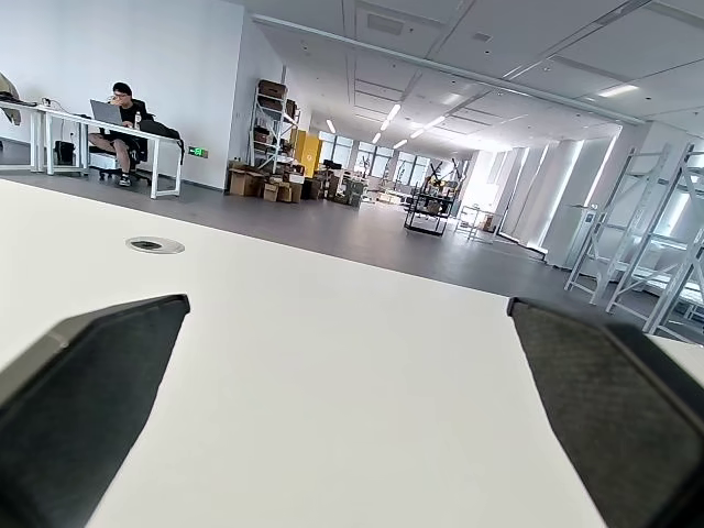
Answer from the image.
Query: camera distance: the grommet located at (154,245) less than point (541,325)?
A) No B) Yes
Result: A
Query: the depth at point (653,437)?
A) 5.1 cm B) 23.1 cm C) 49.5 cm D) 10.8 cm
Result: A
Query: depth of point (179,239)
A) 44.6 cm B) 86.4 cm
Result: A
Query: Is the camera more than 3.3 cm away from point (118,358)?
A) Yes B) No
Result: A
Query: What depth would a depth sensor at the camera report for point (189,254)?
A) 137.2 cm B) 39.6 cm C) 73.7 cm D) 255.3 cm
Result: B
